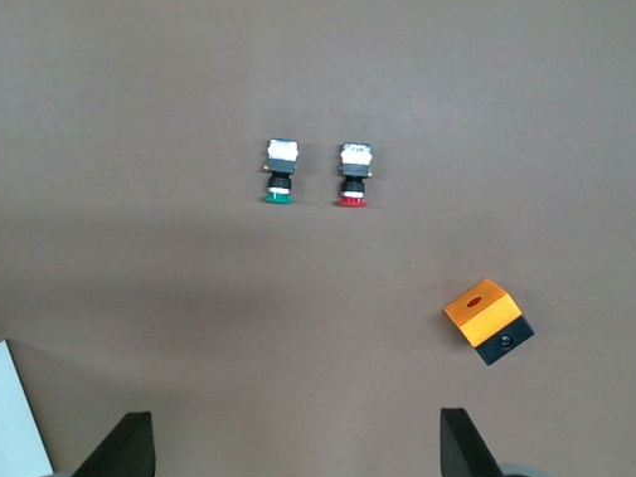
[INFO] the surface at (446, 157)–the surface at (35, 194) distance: 0.531 metres.
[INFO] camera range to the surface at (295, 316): 0.664 metres.
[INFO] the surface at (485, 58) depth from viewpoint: 0.603 metres.
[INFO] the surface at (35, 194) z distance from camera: 0.632 metres.
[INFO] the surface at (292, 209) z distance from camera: 0.637 metres.
